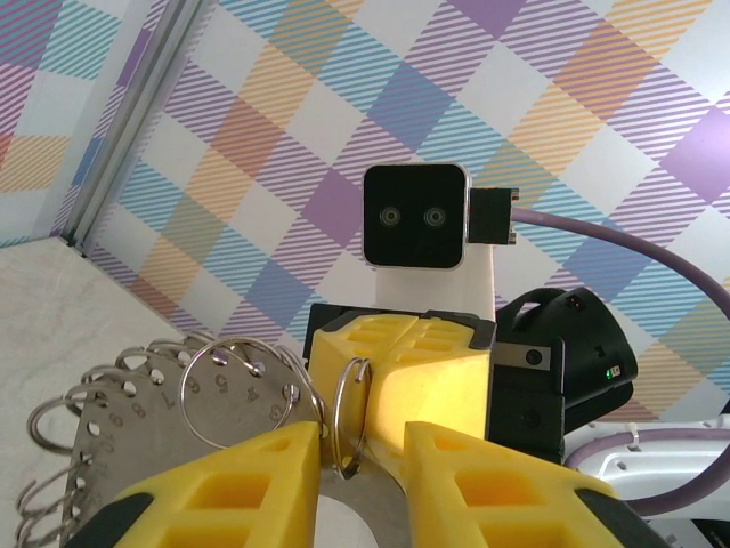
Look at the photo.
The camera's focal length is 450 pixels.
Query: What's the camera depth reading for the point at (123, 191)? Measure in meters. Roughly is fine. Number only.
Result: 0.74
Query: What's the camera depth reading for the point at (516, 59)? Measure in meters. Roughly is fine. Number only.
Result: 0.58
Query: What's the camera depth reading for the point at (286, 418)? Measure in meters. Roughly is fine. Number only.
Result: 0.10
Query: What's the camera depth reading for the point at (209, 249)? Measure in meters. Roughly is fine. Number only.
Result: 0.74
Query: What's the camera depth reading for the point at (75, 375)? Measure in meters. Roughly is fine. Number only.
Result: 0.53
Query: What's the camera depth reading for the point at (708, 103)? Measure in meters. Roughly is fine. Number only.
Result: 0.55
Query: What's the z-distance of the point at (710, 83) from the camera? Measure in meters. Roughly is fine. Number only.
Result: 0.55
